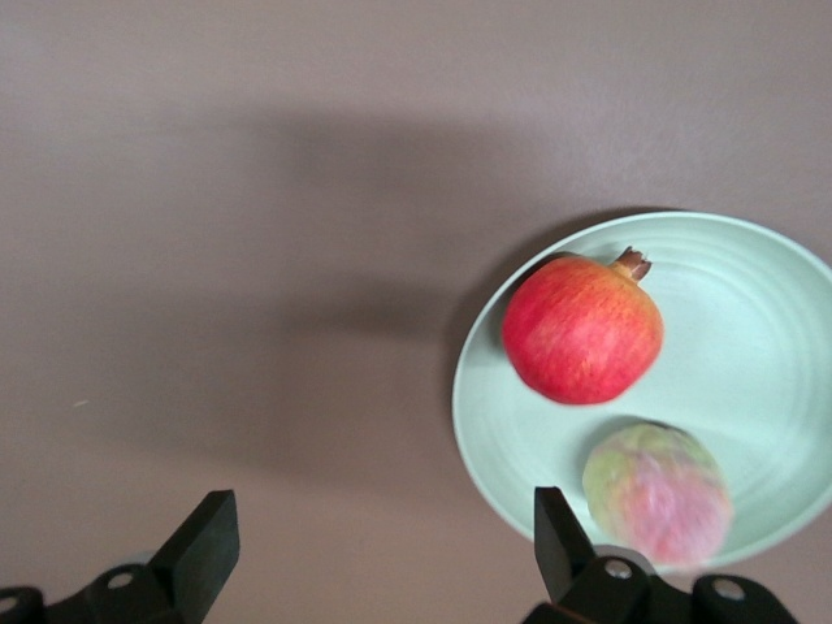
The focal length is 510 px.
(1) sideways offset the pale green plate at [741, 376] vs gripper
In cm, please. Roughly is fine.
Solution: right by 20
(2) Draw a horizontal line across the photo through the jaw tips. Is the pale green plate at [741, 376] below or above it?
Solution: above
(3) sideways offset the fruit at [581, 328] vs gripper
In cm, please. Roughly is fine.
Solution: right by 9
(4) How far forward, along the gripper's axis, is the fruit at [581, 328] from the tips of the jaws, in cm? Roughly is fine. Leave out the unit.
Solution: 8
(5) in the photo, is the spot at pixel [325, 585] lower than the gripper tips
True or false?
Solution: true
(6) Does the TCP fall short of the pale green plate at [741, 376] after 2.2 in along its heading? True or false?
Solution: true
